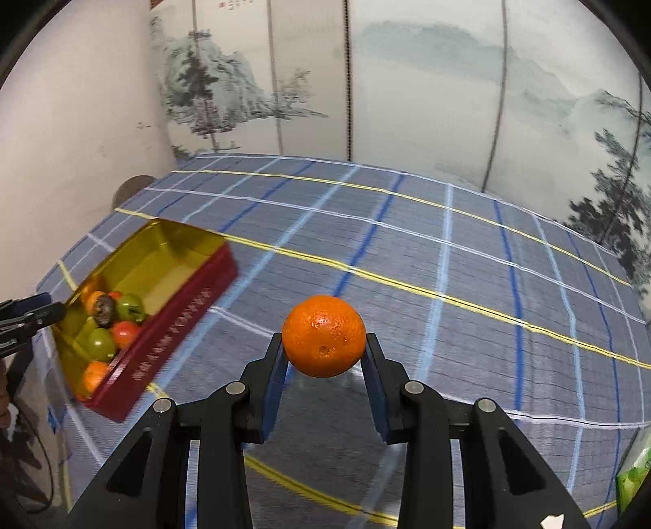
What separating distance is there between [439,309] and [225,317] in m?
0.220

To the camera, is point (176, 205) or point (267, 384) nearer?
point (267, 384)

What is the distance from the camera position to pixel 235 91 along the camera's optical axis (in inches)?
38.72

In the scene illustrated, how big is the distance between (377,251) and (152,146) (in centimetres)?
189.4

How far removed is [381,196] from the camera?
0.407 meters

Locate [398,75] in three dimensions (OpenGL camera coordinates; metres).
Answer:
(0.232, 0.620, -0.563)

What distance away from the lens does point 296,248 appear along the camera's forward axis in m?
0.313

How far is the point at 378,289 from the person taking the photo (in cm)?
25.9

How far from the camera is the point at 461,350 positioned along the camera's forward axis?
0.659ft

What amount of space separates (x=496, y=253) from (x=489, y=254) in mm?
15

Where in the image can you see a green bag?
(635,472)

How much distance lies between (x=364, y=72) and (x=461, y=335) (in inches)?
31.86

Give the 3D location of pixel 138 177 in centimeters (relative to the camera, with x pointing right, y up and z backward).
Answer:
(-126.7, 67.5, -126.0)

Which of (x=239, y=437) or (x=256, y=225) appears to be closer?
(x=239, y=437)

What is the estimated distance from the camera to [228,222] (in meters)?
0.368

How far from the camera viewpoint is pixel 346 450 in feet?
0.490

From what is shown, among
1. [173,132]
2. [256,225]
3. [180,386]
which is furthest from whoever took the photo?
[173,132]

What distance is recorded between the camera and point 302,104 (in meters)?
0.862
